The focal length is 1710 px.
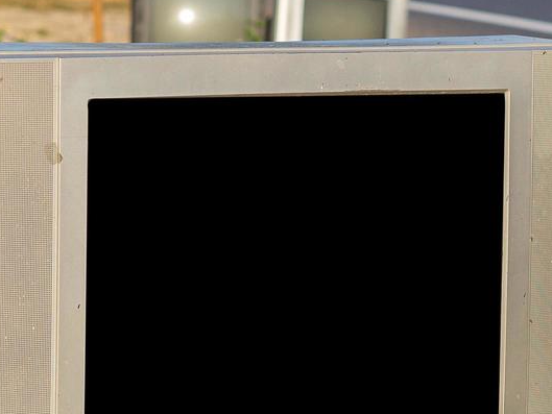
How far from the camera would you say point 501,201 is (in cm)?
274

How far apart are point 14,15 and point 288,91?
1312cm

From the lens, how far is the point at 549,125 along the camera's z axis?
9.01 feet

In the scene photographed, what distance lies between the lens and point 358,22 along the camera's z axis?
25.9ft

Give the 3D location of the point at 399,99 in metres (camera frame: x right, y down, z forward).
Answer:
(0.19, -0.17, 2.69)

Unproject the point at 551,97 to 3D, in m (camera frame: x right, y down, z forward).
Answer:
(0.45, -0.18, 2.74)

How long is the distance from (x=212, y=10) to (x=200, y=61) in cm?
635

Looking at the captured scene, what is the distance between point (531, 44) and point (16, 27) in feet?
39.0

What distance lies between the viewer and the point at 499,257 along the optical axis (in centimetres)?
275

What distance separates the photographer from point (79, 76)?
2.49 meters

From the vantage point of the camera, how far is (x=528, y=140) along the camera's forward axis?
8.95 feet

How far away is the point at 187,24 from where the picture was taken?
8.81 m

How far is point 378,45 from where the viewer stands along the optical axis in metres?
2.69

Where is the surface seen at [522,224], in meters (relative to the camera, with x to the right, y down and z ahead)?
(0.40, 0.03, 2.74)

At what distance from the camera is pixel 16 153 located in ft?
8.12
